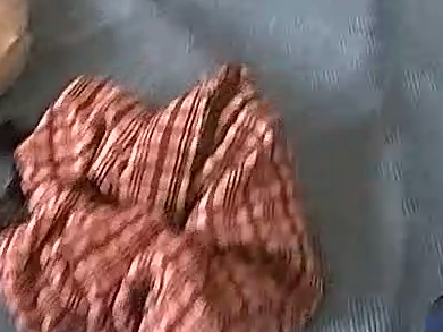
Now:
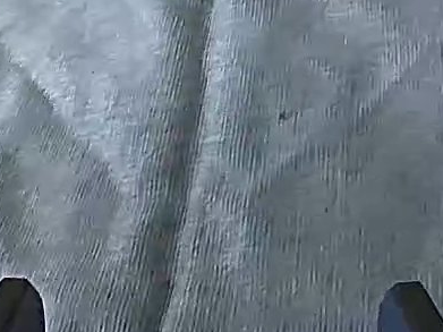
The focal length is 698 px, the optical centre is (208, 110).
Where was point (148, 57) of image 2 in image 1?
out of view
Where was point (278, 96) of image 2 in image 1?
out of view
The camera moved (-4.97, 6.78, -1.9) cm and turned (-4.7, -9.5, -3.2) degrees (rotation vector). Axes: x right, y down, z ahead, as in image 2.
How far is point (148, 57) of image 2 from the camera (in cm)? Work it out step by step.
Same point in image 1: out of view, so can't triangulate
Depth ≈ 23.0 cm
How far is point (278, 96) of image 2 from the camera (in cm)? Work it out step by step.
Same point in image 1: out of view, so can't triangulate
Depth ≈ 20.1 cm
